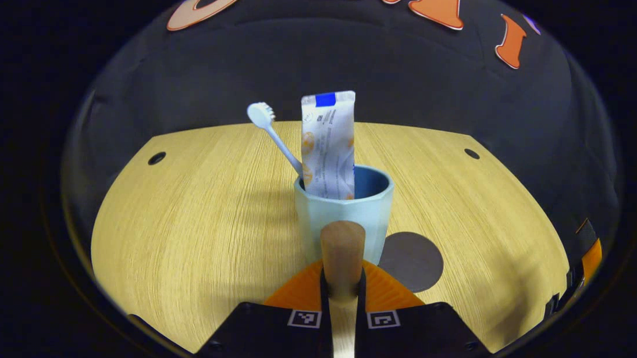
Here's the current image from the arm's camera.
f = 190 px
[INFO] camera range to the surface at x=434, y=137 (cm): 49.3
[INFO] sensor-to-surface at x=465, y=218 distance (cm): 25.4
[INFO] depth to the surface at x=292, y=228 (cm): 24.9
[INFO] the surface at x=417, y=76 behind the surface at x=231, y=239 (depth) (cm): 15.6
